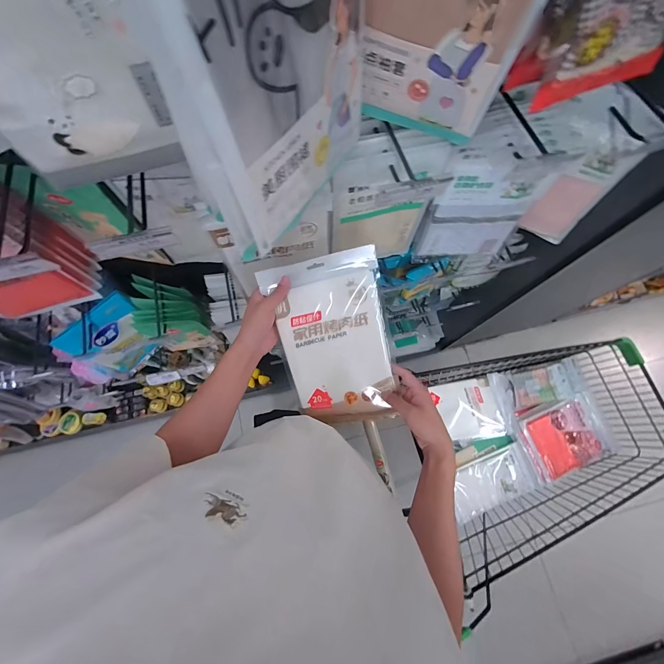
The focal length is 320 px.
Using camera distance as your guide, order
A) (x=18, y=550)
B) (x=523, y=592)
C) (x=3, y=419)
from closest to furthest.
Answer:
(x=18, y=550) → (x=3, y=419) → (x=523, y=592)

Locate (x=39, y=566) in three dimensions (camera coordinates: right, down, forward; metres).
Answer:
(-0.152, 0.122, 0.167)

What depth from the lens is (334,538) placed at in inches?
11.30

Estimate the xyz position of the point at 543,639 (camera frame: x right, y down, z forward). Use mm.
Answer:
(870, 1267, 1323)

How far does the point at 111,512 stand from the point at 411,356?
1493 mm

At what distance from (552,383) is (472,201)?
2.766ft

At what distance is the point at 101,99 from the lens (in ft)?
0.92

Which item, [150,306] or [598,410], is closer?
[150,306]

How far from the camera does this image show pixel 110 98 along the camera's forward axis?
28.2 centimetres

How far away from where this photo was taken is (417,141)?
0.48 m

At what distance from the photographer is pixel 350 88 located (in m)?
0.34

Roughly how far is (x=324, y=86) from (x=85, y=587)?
40.1 cm

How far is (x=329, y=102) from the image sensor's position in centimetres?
31.4

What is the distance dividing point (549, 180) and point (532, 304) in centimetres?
114.9

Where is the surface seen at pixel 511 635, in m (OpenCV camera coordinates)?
(0.756, 1.281, 1.355)

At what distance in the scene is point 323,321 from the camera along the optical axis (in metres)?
0.56

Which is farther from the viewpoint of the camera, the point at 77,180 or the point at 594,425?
the point at 594,425

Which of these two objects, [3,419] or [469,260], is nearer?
[469,260]

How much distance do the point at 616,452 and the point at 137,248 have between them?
4.694 ft

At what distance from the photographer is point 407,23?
0.33 m

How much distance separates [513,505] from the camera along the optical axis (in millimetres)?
987

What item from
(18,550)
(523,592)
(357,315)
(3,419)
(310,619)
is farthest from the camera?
(523,592)

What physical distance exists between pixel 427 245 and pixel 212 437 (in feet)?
1.79
